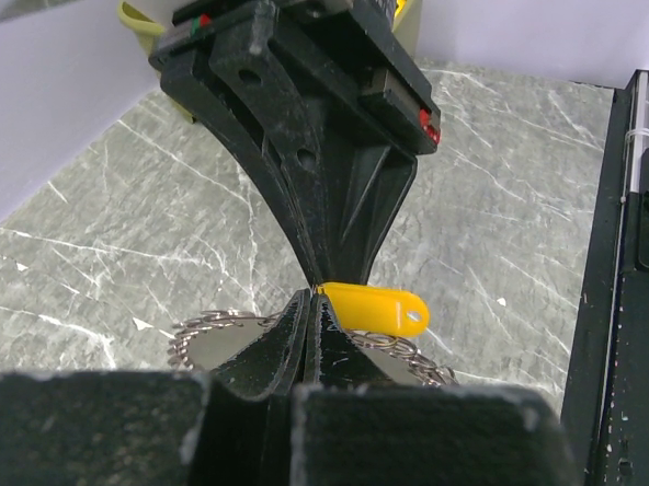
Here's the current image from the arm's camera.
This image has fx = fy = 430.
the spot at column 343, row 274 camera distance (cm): 18.0
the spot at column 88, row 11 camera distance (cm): 61.4
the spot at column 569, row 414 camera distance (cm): 37.2
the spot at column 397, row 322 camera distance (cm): 16.4
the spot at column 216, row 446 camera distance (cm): 4.0
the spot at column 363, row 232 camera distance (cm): 18.9
